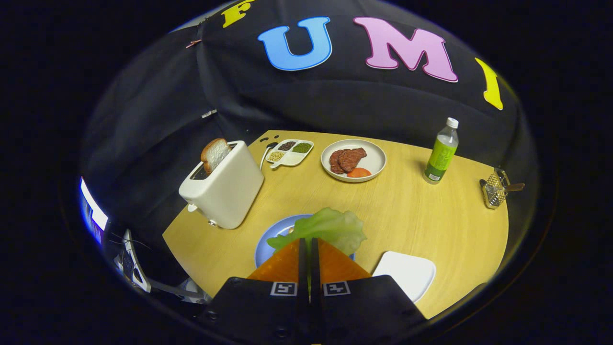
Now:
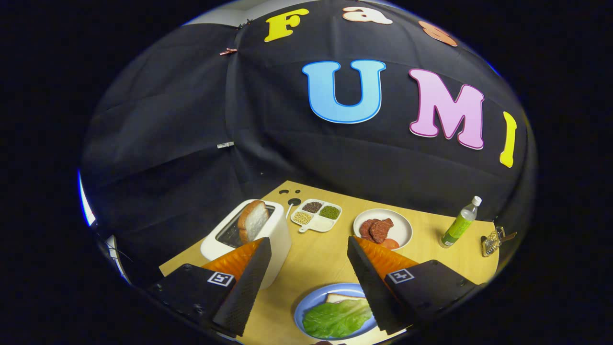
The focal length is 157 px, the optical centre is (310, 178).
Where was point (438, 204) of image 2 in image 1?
[425, 139]
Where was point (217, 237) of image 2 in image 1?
[192, 178]
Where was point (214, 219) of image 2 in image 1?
hidden
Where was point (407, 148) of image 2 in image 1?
[370, 81]
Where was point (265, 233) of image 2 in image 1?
[224, 163]
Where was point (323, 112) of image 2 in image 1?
[283, 65]
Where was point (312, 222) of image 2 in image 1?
[284, 158]
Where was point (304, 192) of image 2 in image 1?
[282, 136]
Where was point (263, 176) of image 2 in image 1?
[248, 132]
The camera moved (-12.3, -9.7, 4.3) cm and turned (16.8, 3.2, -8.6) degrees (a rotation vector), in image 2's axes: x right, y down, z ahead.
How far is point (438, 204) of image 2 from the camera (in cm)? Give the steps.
In image 1: (425, 139)
Lens distortion: too large to triangulate
Depth ~ 51.0 cm
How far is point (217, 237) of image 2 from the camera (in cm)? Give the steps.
In image 1: (192, 178)
Lens distortion: too large to triangulate
Depth ~ 24.4 cm
